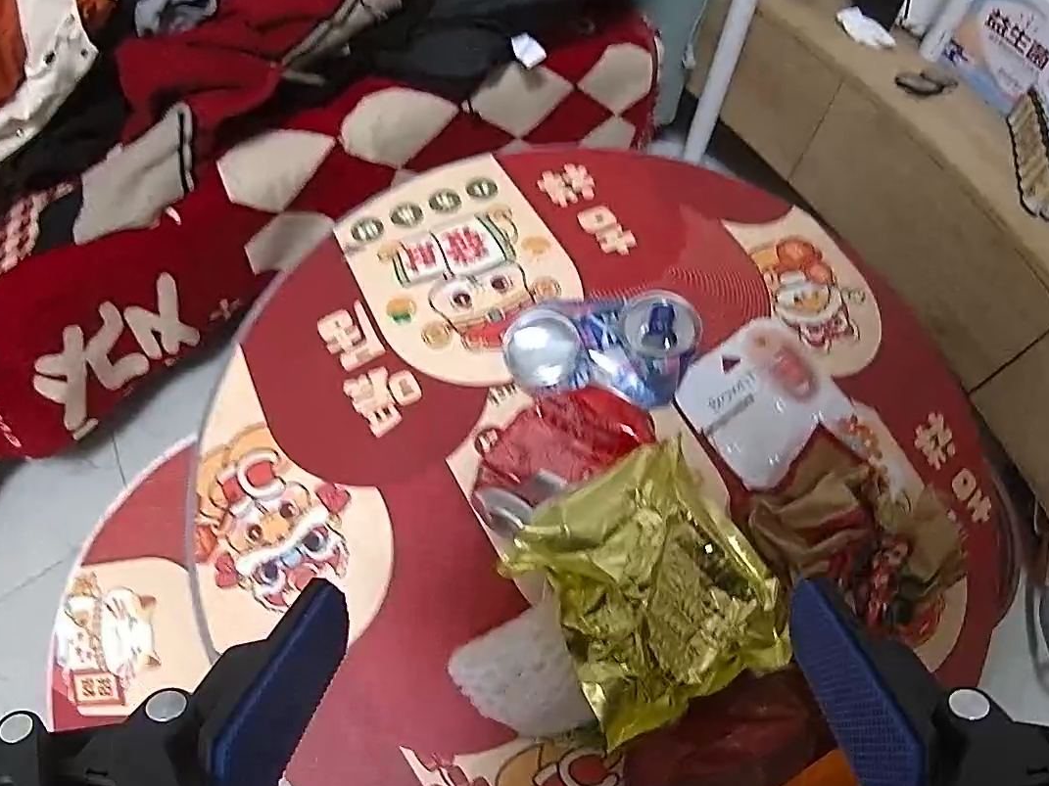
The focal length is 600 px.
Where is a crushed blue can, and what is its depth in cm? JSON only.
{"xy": [607, 344], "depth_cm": 39.5}
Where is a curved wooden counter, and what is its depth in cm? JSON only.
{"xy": [959, 231], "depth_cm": 64.8}
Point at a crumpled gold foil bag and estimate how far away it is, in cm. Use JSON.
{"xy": [655, 586], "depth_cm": 26.0}
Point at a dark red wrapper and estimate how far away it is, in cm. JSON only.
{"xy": [724, 751], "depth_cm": 26.8}
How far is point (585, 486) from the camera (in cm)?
28.1
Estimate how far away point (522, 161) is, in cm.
47.5
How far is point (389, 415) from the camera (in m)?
0.365
